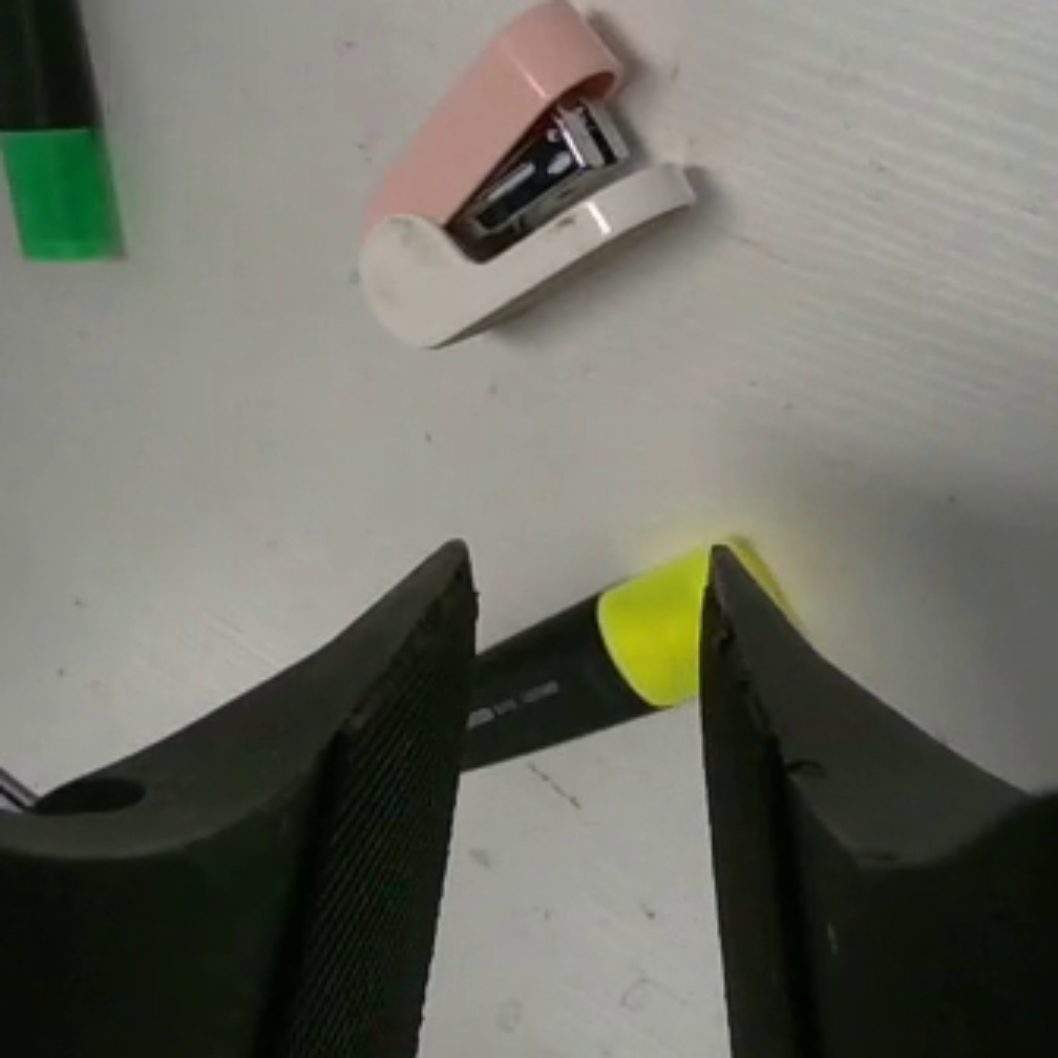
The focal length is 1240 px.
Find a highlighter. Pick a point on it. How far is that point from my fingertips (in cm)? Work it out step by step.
Where the fingertips would meet: at (584, 572), depth ≈ 14.9 cm
Highlighter: at (612, 659), depth ≈ 24.9 cm
Forward = object depth − fingertip depth = 24.9 − 14.9 = 10.0 cm
Right of the fingertips ≈ 0.1 cm
Down from the fingertips ≈ 2.9 cm
Straight-line distance = √(forward² + right² + down²) = √(10.0² + 0.1² + 2.9²) = 10.4 cm
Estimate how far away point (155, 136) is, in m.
0.294
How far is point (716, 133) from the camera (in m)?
0.218
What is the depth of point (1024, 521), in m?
0.212
